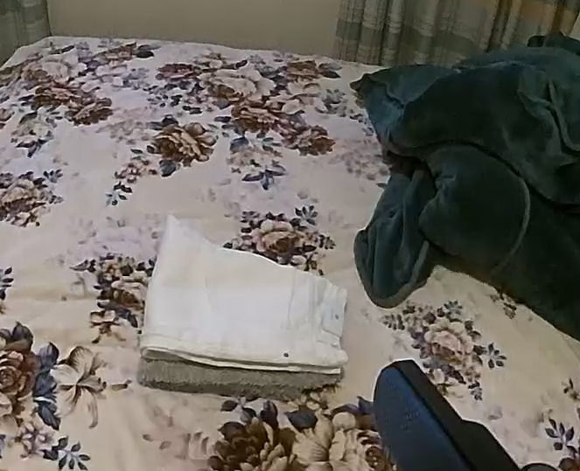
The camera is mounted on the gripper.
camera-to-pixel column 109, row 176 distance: 1.11 m
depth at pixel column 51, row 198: 1.03 m
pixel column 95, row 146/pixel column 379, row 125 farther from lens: pixel column 379, row 125
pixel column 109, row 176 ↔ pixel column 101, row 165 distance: 0.05 m
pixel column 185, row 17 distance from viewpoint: 1.80 m
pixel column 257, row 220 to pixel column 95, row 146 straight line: 0.44 m
